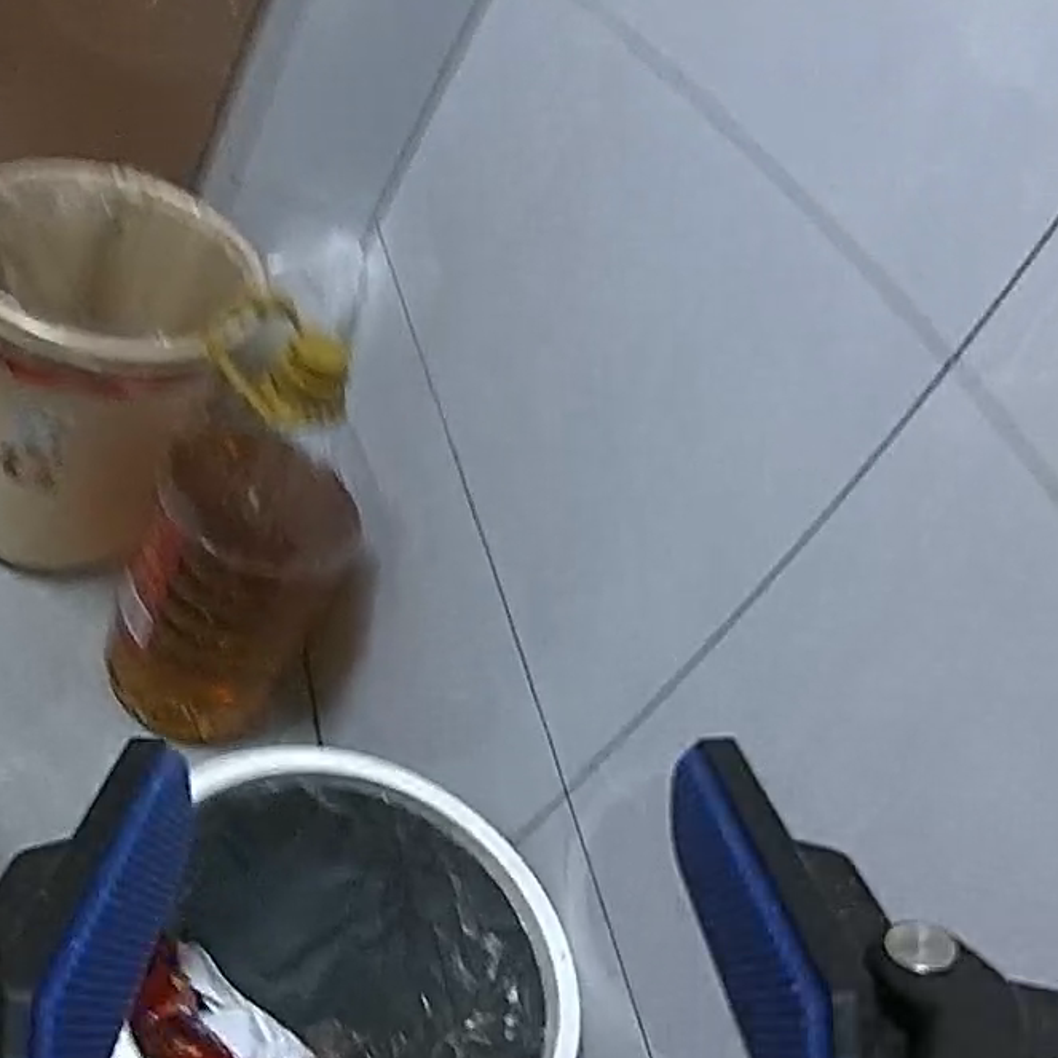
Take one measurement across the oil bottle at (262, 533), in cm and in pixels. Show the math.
True span ≈ 14.7 cm
Edges: (158, 486), (350, 574)
Span in pixels = √((350 − 158)² + (574 − 486)²) = 211 px
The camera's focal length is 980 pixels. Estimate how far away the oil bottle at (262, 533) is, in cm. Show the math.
Distance from the camera = focal length × true span ÷ span in pixels = 980 × 14.7 ÷ 211 = 68.3 cm
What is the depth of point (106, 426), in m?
0.700
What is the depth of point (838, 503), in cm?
37.4
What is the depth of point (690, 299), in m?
0.479
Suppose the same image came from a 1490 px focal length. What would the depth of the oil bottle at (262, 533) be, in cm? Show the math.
Distance from the camera = focal length × true span ÷ span in pixels = 1490 × 14.7 ÷ 211 = 103.8 cm
